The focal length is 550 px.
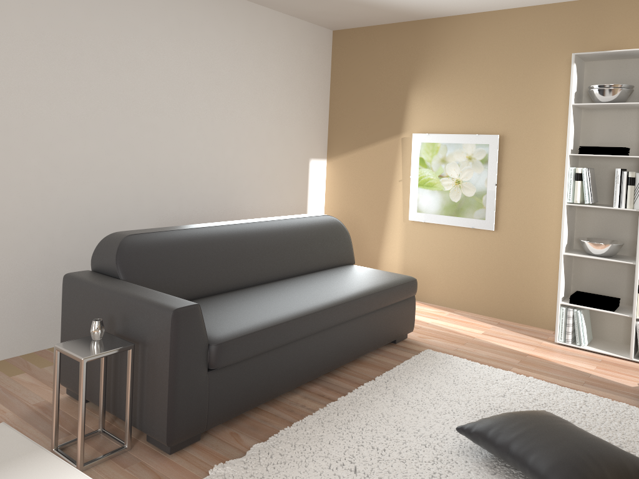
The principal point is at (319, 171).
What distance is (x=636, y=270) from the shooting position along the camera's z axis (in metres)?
3.76

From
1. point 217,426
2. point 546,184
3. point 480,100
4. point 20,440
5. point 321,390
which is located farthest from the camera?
point 480,100

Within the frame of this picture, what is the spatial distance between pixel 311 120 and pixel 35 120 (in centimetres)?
273

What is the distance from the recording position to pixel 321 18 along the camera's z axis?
5248 millimetres

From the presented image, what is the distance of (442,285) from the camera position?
16.4ft

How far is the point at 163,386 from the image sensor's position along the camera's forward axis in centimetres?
232

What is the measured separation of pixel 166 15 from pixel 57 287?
2.07 m

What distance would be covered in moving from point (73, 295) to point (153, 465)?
0.95 meters

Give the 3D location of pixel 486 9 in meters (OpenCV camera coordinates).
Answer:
(1.42, -1.38, 4.68)

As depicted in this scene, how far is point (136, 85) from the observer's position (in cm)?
394

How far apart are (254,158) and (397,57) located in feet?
5.53

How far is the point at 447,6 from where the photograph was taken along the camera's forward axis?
15.2 ft

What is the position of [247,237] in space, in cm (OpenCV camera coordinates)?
(-47, 43, 358)

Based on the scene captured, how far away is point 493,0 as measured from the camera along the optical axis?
4403mm

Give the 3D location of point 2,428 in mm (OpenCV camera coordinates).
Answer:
(-699, 565, 1210)

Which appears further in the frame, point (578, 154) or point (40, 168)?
point (578, 154)

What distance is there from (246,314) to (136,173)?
1640 mm

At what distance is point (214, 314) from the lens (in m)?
2.84

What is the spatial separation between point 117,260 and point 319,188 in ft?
10.1

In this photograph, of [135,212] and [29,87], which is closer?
[29,87]

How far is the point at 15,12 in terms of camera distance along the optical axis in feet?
10.7

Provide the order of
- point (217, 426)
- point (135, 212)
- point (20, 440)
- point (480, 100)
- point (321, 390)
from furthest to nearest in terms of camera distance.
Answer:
point (480, 100), point (135, 212), point (321, 390), point (217, 426), point (20, 440)

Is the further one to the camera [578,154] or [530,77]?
[530,77]
